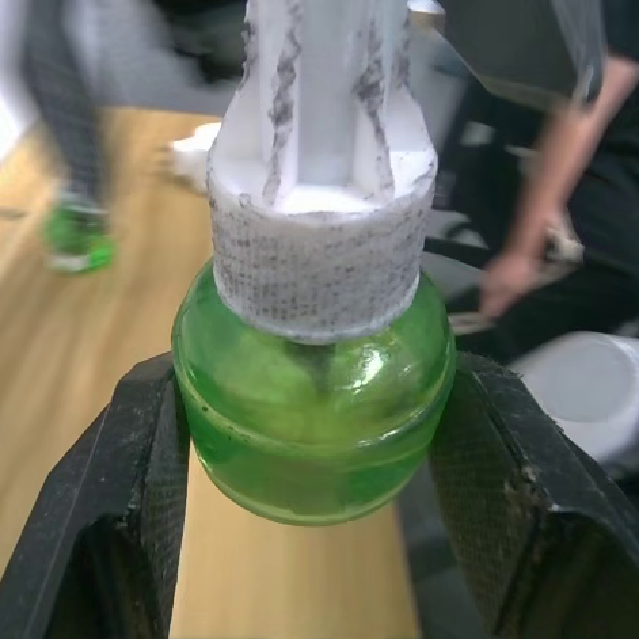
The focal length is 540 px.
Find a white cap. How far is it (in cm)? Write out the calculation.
Pixel: (322, 182)
Edge pixels: (209, 172), (434, 172)
Size in pixels = 434 − 209 = 225 px
Physical size ≈ 2.4 cm
Depth = focal length × physical size / size in pixels = 540 × 2.4 / 225 = 5.8 cm
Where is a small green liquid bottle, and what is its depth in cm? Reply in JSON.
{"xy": [310, 434], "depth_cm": 6.8}
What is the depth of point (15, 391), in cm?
27.7
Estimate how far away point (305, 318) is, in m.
0.061
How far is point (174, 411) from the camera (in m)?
0.077
